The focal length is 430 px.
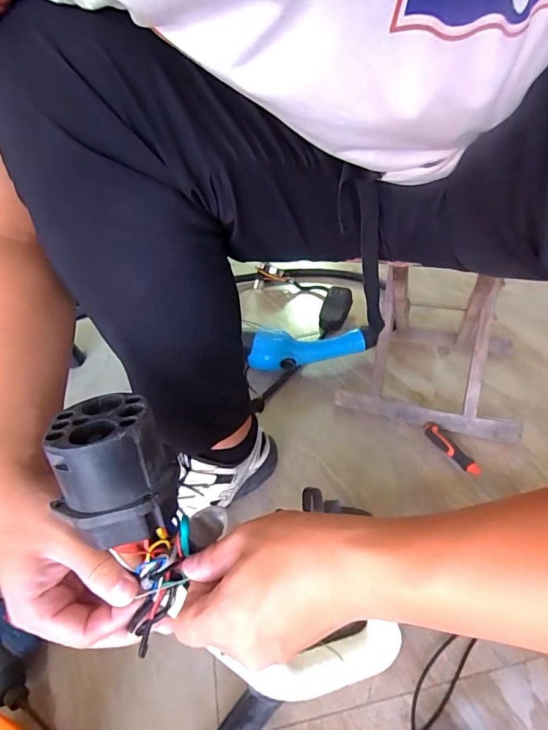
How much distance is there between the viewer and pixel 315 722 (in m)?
0.394

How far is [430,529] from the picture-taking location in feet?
0.634

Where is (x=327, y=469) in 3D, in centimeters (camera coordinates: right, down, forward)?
(7.6, 14.9, 61.3)

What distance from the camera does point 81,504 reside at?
249 millimetres

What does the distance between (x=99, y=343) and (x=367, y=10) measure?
530 millimetres

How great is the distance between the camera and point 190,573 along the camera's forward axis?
0.923 feet

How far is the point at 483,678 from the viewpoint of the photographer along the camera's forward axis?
403 millimetres

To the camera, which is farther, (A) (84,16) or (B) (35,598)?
(B) (35,598)

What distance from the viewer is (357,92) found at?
0.218m

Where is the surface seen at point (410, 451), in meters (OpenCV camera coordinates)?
(0.198, 0.125, 0.624)

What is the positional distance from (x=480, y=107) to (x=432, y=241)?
8.79 inches

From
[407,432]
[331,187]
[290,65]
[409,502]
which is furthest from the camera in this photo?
[407,432]

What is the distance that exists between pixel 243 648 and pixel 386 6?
312mm

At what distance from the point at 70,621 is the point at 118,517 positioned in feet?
0.274

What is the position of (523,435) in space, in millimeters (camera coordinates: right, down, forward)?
(362, 102, 625)

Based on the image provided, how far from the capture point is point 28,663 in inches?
17.18

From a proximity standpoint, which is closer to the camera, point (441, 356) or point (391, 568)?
point (391, 568)

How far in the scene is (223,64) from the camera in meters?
0.226

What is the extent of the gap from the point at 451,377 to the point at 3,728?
2.371 ft

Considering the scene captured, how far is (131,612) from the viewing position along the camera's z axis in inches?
11.00

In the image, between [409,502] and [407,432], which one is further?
[407,432]

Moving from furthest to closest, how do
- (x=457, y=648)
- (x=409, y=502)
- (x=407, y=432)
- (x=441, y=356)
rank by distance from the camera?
(x=441, y=356) > (x=407, y=432) > (x=409, y=502) > (x=457, y=648)
